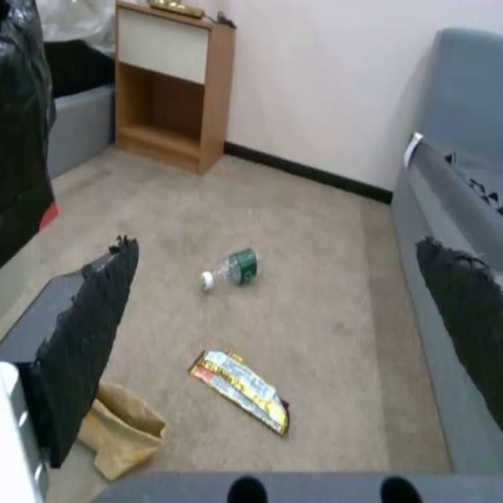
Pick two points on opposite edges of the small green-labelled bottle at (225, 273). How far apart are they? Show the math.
True span: about 15.5 cm
Opposite edges: (201, 283), (257, 262)
Apparent span = sqrt((257 - 201)^2 + (283 - 262)^2) = 60 px
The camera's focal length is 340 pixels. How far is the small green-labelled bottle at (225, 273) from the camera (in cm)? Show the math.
Depth = focal length * true span / apparent span = 340 * 15.5 / 60 = 87.8 cm
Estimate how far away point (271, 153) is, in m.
1.67
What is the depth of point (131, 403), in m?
0.52
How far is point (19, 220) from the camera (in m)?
0.31
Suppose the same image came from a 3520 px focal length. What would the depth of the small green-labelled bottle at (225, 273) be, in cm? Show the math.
Depth = focal length * true span / apparent span = 3520 * 15.5 / 60 = 909.3 cm
